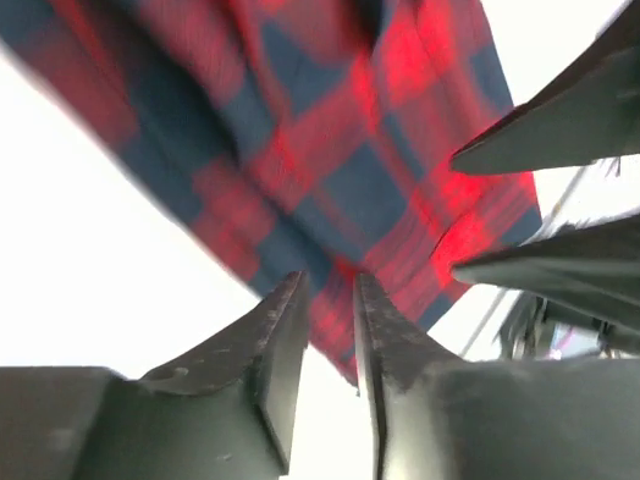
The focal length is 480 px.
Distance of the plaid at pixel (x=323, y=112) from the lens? 21.1 centimetres
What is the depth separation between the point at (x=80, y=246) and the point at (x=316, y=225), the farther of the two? 6.3 centimetres
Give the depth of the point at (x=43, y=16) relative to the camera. 14.3 centimetres
